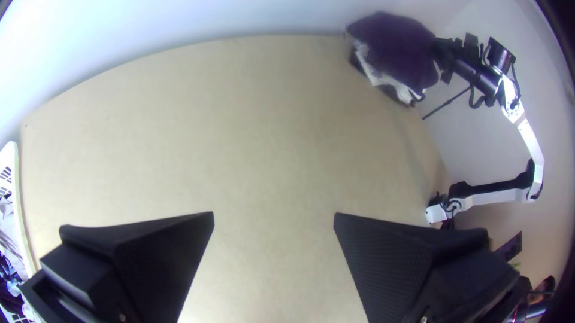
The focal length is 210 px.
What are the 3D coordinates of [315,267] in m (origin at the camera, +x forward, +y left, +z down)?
(0.326, -0.074, 0.178)

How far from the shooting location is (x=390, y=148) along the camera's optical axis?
50.3 cm

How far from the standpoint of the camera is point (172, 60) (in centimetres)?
37.3

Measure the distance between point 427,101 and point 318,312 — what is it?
142.5 centimetres

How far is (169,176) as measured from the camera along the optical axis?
299 mm

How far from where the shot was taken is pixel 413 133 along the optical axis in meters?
0.58

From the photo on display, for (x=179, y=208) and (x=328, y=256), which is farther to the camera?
(x=328, y=256)

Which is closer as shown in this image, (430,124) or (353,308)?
(353,308)

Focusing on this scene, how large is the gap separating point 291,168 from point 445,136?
1345mm

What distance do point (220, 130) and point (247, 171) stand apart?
0.09 meters

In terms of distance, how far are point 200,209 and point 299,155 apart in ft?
0.68

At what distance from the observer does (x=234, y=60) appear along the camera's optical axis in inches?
16.75

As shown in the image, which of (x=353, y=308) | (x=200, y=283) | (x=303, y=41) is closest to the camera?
(x=200, y=283)

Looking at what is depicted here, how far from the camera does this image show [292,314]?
0.928ft

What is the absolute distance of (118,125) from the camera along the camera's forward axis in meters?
0.29

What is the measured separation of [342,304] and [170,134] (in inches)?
17.52

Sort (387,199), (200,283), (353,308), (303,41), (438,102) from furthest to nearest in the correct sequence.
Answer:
(438,102) → (303,41) → (387,199) → (353,308) → (200,283)

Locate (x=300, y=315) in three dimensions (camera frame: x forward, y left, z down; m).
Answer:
(0.285, -0.047, 0.259)

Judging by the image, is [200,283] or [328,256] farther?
[328,256]

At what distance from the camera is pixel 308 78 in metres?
0.48

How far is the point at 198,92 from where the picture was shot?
0.37 m

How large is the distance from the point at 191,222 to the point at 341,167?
0.38 metres

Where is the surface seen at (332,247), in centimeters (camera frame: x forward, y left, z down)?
(35.0, -11.1, 15.1)
